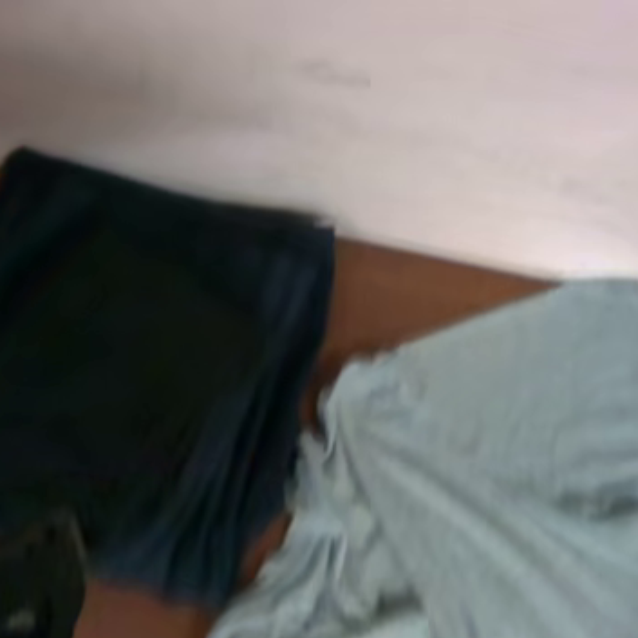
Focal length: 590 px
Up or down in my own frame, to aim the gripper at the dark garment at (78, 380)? down
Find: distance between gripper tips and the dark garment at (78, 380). 30.9 cm
